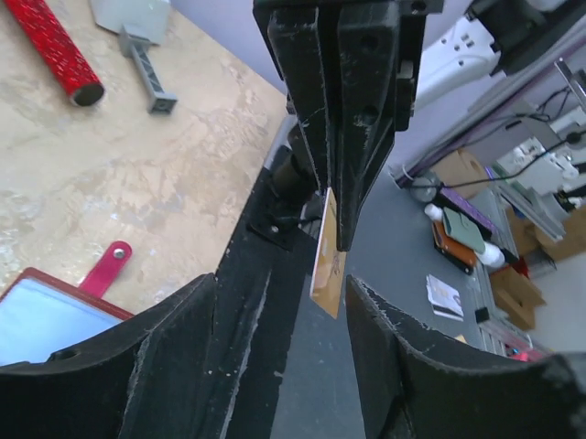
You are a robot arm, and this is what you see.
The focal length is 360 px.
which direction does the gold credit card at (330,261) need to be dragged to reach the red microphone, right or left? Left
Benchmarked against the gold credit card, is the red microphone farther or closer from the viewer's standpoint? Farther
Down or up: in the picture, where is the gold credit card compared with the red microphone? Down
